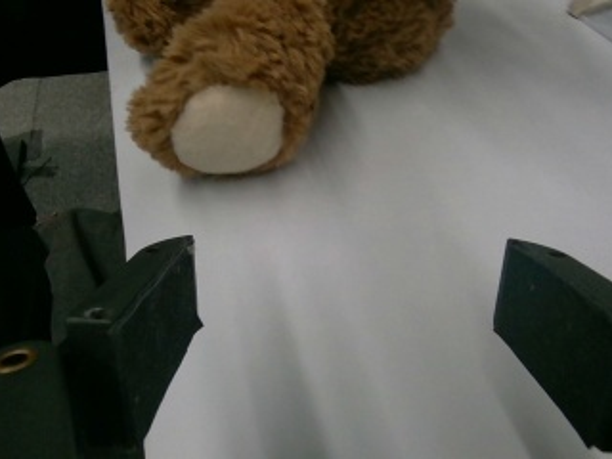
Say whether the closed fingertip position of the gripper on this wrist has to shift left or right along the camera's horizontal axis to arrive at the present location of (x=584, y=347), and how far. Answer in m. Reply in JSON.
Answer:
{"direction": "right", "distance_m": 0.038}

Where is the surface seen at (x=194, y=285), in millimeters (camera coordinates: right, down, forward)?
(-26, 13, 96)

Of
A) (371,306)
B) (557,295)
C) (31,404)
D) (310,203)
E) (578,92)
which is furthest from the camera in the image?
(578,92)

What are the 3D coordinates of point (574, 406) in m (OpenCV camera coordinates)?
(0.047, 0.031, 0.072)

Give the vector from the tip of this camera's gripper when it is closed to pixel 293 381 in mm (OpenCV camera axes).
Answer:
(-13, 47, 35)

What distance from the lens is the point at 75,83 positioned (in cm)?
146.9

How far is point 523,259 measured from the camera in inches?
3.38

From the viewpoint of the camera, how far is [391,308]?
161 millimetres

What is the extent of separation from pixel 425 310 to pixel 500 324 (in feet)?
0.212

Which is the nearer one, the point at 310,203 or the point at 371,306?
the point at 371,306

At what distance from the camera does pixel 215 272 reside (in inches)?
6.96

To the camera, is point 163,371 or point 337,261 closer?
point 163,371

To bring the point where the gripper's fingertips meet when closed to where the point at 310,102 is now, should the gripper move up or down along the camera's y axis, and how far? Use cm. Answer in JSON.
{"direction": "up", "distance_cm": 6.2}

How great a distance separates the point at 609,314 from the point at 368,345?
0.316 ft

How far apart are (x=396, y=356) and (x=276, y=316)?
48 millimetres

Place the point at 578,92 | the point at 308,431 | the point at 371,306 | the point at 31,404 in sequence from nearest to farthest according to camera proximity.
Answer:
the point at 31,404 < the point at 308,431 < the point at 371,306 < the point at 578,92

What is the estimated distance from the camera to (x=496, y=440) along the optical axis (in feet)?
0.431

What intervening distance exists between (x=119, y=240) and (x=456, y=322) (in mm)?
272

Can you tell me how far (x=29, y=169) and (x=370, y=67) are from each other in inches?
51.33

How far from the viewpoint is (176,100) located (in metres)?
0.160

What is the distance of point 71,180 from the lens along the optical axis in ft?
3.865

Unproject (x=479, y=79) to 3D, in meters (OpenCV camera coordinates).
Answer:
(0.100, -0.087, 0.240)

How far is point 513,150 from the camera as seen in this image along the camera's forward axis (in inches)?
8.07

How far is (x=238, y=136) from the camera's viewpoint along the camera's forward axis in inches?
6.74

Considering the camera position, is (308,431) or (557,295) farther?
(308,431)

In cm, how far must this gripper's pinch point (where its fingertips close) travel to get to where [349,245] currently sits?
6.8

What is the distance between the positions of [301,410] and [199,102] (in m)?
0.119
